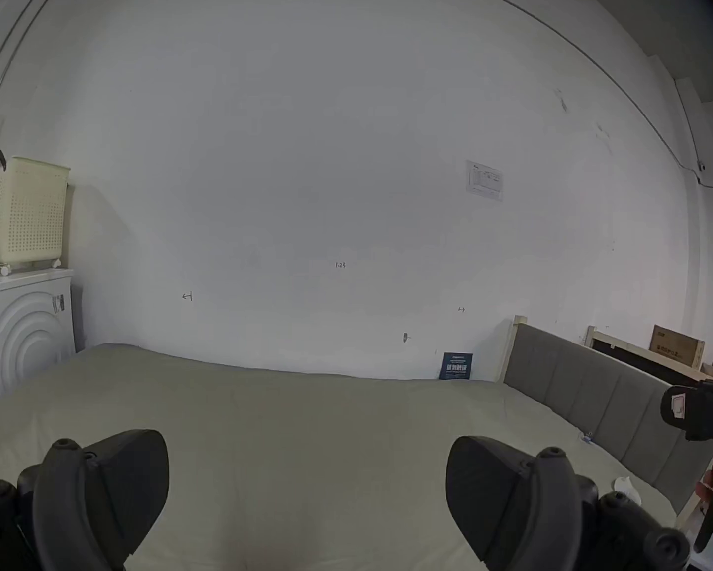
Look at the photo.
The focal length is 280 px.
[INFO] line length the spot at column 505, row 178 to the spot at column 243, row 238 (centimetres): 131.8
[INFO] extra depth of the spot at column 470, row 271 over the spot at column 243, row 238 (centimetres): 21.5
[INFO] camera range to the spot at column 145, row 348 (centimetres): 103.1
